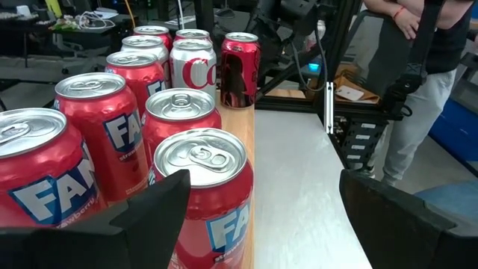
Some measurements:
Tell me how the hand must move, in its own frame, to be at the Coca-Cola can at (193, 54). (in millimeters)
75 to the left; 49 up; 243 forward
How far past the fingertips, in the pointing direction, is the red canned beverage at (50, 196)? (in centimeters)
3.0
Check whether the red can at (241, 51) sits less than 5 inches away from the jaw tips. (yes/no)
no
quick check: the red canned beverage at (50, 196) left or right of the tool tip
left
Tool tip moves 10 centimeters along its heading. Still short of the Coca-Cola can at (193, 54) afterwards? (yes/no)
yes
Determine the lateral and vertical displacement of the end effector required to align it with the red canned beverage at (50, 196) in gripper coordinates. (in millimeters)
129 to the left; 30 down
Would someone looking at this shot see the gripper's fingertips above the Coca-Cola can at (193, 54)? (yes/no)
no
